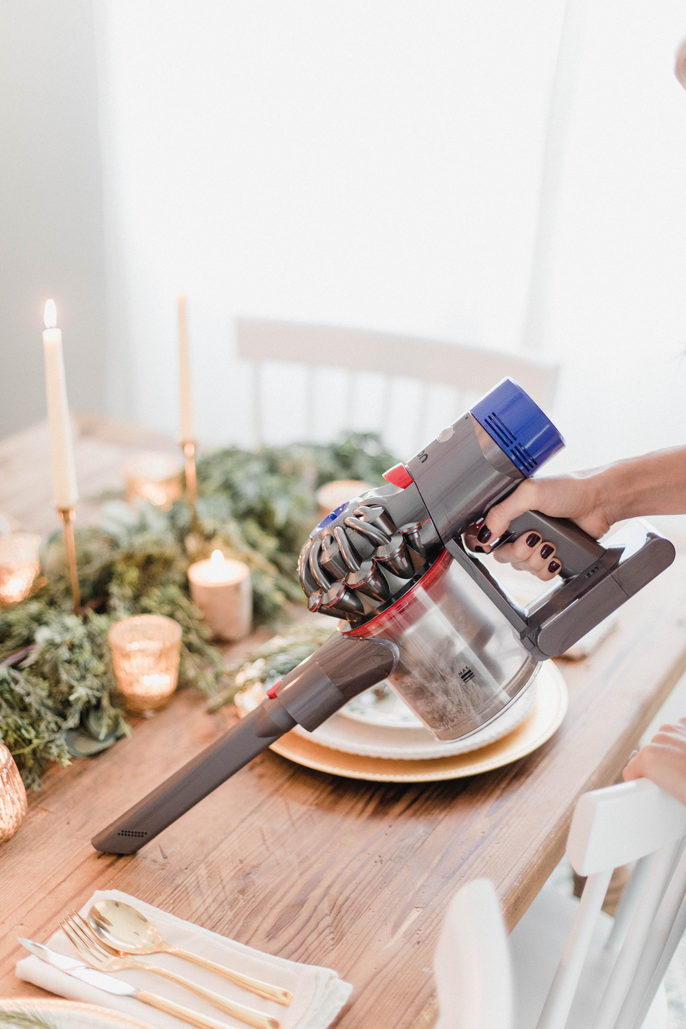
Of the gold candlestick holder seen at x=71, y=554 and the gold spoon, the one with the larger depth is the gold candlestick holder.
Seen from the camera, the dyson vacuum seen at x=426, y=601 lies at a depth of 1.08 m.
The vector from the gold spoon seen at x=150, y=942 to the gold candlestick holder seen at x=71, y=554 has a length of 0.46 m.
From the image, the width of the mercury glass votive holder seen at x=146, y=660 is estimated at 0.07 m.
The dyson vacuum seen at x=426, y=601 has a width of 0.23 m.
